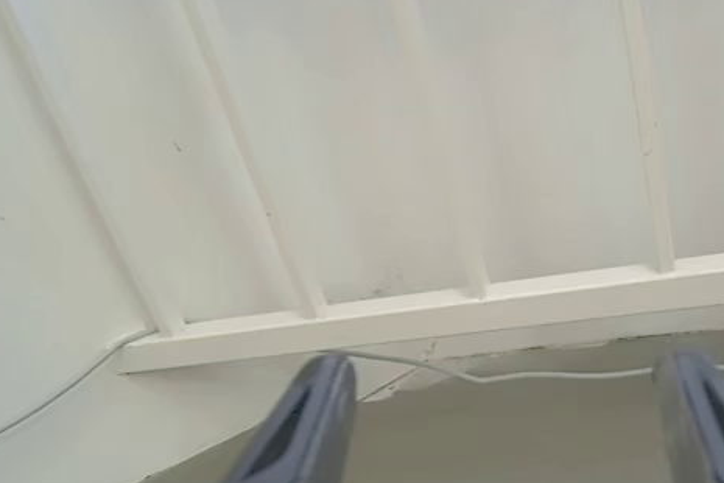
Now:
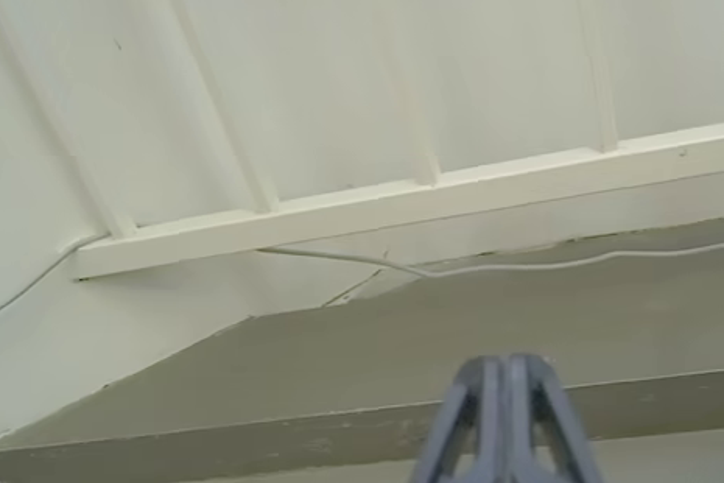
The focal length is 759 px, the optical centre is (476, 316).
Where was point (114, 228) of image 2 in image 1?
[162, 325]
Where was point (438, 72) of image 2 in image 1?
[491, 170]
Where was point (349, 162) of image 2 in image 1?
[400, 256]
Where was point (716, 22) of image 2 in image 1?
out of view
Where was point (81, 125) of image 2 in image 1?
[136, 224]
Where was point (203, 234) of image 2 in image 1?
[249, 335]
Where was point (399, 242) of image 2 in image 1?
[447, 338]
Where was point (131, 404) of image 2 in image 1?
out of view
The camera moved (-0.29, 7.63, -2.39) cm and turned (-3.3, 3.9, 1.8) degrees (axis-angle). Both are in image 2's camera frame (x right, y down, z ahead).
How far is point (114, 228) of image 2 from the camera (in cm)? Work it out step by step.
In image 1: (162, 325)
Lens distortion: small
With the camera's turn undone = (162, 325) rotated by (3.3, -3.9, -1.8) degrees = (99, 292)
Parallax in y = 292 - 228 = 64 px
Pixels from centre = 292 - 316 = -24 px
Depth = (focal length * move down - pixels from centre * move ahead) / parallax = (759 * 7.63 - (-24) * (-2.39)) / 64 = (5791.17 - 57.36) / 64 = 5733.81 / 64 = 89.6 cm
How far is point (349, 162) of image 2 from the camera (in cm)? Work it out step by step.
In image 1: (400, 256)
Lens distortion: small
With the camera's turn undone = (400, 256) rotated by (3.3, -3.9, -1.8) degrees = (344, 214)
Parallax in y = 214 - 162 = 52 px
Pixels from centre = 214 - 316 = -102 px
Depth = (focal length * move down - pixels from centre * move ahead) / parallax = (759 * 7.63 - (-102) * (-2.39)) / 52 = (5791.17 - 243.78) / 52 = 5547.39 / 52 = 106.7 cm
